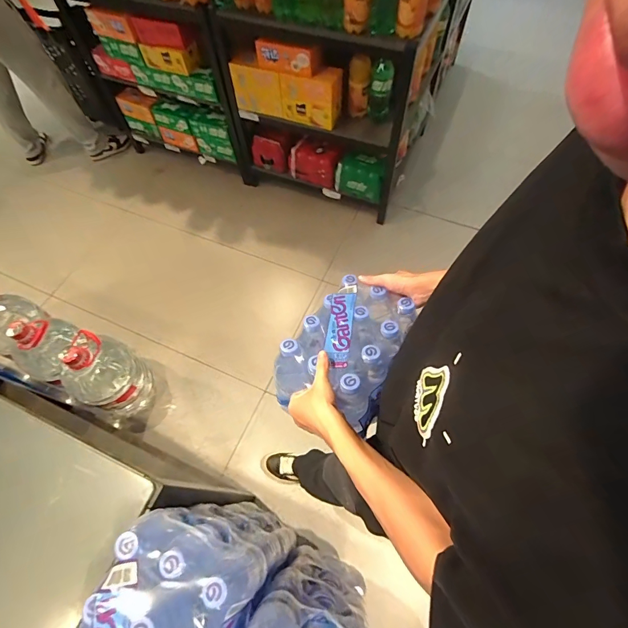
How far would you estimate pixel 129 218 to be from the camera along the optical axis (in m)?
1.89

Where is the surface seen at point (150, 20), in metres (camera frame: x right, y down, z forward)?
(-0.615, -1.103, 1.373)

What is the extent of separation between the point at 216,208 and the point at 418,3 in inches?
48.95

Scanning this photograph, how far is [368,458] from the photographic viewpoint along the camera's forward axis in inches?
18.03

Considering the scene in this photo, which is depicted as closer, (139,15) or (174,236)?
(139,15)

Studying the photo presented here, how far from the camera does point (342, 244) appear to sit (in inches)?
70.98

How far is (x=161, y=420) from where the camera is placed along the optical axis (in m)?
1.45

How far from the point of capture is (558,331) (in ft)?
0.57

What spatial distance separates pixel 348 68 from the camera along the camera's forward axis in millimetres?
1338

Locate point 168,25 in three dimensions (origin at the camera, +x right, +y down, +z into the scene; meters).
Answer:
(-0.551, -1.093, 1.385)

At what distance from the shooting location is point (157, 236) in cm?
182.9

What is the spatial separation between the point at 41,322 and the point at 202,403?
632 mm

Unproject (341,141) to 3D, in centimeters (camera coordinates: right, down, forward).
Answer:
(12.5, -79.9, 169.4)

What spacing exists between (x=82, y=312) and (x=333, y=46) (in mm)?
1458

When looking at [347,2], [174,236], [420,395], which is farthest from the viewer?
[174,236]

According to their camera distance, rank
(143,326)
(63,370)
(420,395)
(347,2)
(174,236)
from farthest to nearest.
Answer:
(174,236)
(143,326)
(63,370)
(347,2)
(420,395)

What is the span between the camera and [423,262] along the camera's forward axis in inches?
71.39

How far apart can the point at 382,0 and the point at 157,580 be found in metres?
1.48

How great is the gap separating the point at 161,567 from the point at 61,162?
2.39 m

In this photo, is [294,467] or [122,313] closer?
[294,467]

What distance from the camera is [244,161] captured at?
76.10 inches

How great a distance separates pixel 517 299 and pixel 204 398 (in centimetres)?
145.0

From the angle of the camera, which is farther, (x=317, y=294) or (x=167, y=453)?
(x=317, y=294)
